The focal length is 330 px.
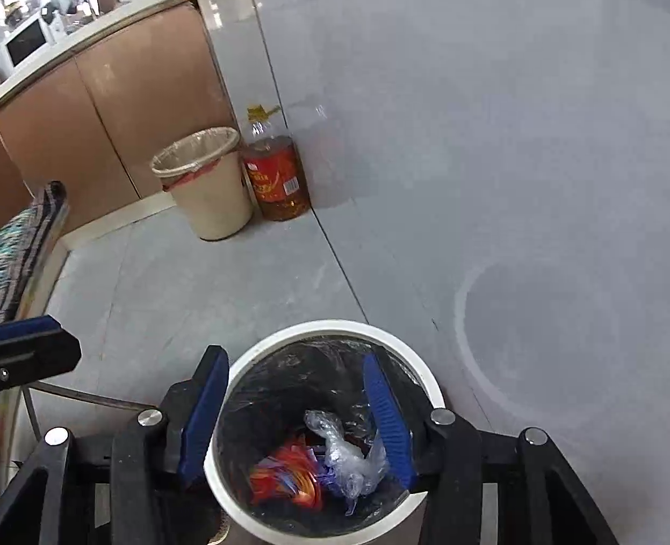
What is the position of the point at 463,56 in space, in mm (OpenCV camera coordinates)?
(69, -109, 134)

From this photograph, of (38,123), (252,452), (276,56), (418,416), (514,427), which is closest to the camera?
(418,416)

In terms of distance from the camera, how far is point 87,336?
0.759 meters

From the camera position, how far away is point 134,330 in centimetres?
76.3

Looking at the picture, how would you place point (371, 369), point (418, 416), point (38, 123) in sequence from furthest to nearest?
1. point (38, 123)
2. point (371, 369)
3. point (418, 416)

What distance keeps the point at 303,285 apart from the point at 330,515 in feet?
1.818

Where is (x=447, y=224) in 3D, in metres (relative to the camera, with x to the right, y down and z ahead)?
(0.083, -0.035, 0.231)

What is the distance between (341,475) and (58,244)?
1.386 m

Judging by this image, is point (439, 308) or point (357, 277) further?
point (357, 277)

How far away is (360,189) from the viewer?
1.414ft

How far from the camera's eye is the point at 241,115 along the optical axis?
870mm

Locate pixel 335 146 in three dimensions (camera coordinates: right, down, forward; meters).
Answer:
(0.004, -0.187, 0.468)

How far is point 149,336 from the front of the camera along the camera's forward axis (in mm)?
747

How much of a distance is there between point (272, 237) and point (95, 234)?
2.690ft

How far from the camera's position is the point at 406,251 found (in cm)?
33.7

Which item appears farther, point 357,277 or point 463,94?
point 357,277

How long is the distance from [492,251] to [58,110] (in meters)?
1.301

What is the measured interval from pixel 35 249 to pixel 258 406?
0.325m

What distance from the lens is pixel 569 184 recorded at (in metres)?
0.107

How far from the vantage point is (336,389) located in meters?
0.417

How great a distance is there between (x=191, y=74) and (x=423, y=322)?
1034 mm

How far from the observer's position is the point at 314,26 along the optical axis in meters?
0.324

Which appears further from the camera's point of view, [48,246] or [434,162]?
[48,246]
